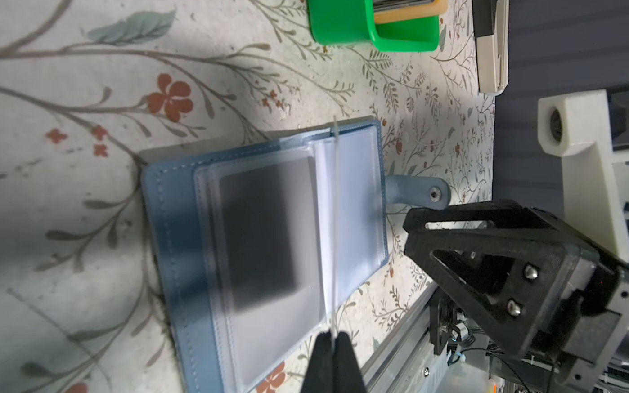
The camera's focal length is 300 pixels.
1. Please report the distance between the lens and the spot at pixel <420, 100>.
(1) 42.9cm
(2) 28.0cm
2
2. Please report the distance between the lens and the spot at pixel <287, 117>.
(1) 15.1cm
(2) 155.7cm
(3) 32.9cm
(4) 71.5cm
1
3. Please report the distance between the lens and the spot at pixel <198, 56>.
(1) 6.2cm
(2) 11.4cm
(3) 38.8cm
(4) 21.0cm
2
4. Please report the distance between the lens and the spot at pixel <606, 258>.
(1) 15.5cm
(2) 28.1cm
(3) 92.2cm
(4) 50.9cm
1
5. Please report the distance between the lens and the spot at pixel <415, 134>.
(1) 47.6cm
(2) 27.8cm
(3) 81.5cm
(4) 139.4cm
2
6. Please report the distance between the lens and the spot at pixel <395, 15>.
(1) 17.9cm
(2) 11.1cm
1
